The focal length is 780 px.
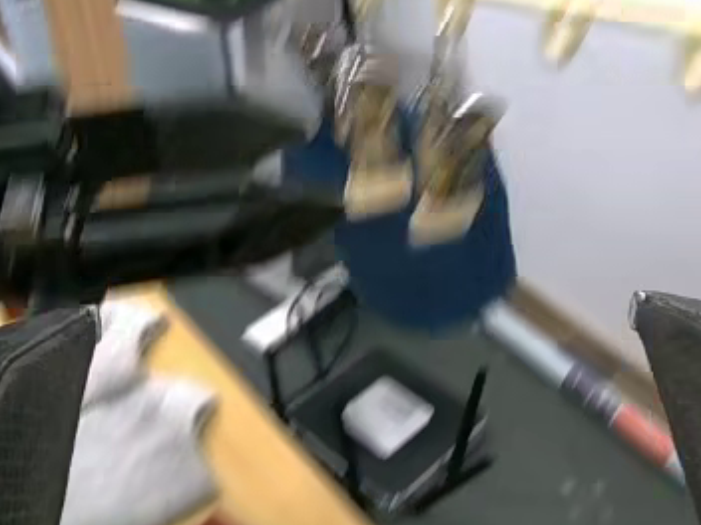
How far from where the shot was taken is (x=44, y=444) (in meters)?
0.083

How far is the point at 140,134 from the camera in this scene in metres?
0.213

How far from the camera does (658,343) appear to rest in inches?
4.13

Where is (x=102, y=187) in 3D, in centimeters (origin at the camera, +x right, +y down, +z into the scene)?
(-6.8, -2.0, 20.9)

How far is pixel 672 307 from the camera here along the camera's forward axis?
10.3 centimetres

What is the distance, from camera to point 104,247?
0.192 metres

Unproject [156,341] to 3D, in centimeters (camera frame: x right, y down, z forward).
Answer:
(-11.2, 4.5, 44.6)

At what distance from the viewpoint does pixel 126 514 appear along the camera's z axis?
34.7 centimetres

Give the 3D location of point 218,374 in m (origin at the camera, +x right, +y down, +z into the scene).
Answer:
(-0.073, 0.062, 0.427)

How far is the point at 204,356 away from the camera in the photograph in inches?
17.26

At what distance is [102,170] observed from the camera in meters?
0.212

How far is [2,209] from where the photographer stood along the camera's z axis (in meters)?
0.185
